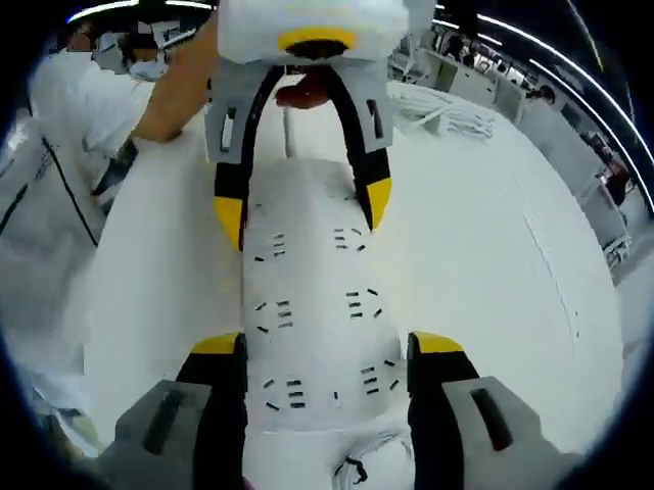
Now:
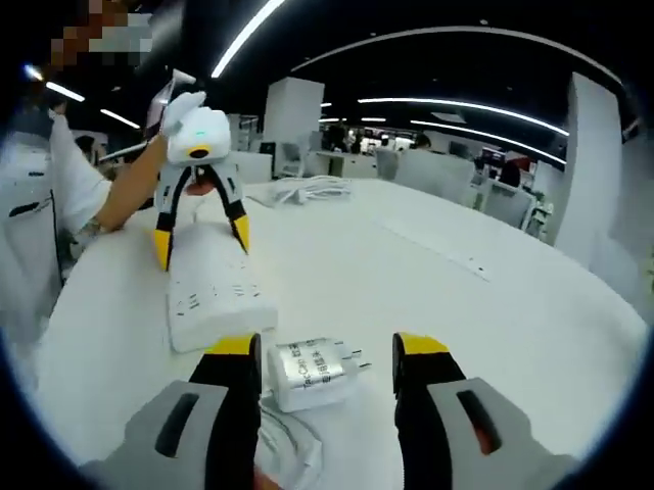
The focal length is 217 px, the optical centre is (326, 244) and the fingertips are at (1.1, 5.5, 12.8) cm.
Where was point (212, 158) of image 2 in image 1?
[345, 58]
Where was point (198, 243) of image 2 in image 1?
[294, 203]
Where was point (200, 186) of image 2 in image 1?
[305, 94]
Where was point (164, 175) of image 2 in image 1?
[218, 84]
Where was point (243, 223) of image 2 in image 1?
[382, 190]
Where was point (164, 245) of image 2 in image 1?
[233, 216]
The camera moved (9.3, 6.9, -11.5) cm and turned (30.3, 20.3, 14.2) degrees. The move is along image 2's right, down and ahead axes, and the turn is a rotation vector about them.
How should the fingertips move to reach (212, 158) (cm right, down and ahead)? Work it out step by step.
Match in image 1: (345, 58)
Lens distortion: large, but it has little effect on this depth
With the camera's turn undone = (345, 58) rotated by (-30.3, -20.3, -14.2) degrees = (245, 209)
Parallax in y = 209 − 158 = 51 px
Pixels from centre = 209 − 244 = -35 px
Depth = (focal length × move down − pixels from centre × move ahead) / parallax = (217 × 6.9 − (-35) × (-11.5)) / 51 = (1497.3 − 402.5) / 51 = 1094.8 / 51 = 21.5 cm
Right of the camera ≈ -13.4 cm
Down from the camera ≈ -10.1 cm
From the fingertips = (right, down, depth) − fingertips = (-13.4, -10.1, 21.5) − (1.1, 5.5, 12.8) = (-14.5, -15.6, 8.7) cm
Between the fingers? no
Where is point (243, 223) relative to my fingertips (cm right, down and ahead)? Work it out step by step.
Match in image 1: (382, 190)
Lens distortion: small
With the camera's turn undone = (382, 190) rotated by (-30.3, -20.3, -14.2) degrees = (303, 305)
Parallax in y = 305 − 223 = 82 px
Pixels from centre = 305 − 244 = 61 px
Depth = (focal length × move down − pixels from centre × move ahead) / parallax = (217 × 6.9 − 61 × (-11.5)) / 82 = (1497.3 − (-701.5)) / 82 = 2198.8 / 82 = 26.8 cm
Right of the camera ≈ -10.8 cm
Down from the camera ≈ -2.8 cm
From the fingertips = (right, down, depth) − fingertips = (-10.8, -2.8, 26.8) − (1.1, 5.5, 12.8) = (-11.9, -8.3, 14.0) cm
Between the fingers? no
